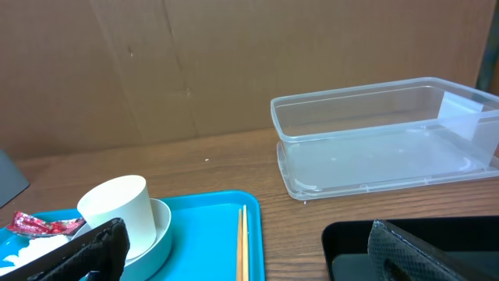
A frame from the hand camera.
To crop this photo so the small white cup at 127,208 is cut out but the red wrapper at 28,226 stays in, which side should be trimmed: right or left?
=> right
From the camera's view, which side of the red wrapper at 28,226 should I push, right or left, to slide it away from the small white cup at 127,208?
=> right
